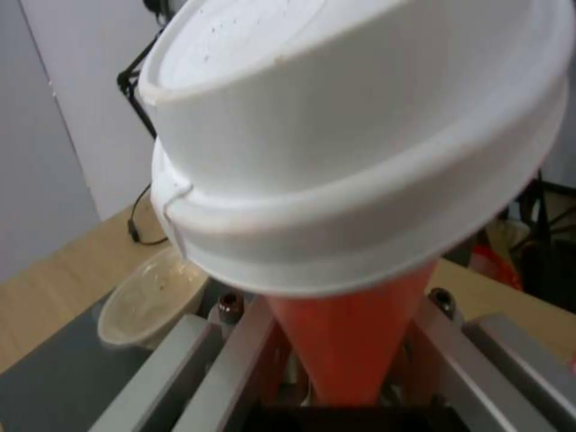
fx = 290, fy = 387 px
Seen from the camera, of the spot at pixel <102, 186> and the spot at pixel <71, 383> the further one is the spot at pixel <102, 186>.
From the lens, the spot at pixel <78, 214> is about 113.7 centimeters away.
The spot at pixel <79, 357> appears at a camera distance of 51.9 centimeters.
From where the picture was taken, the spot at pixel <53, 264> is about 71.0 centimeters away.
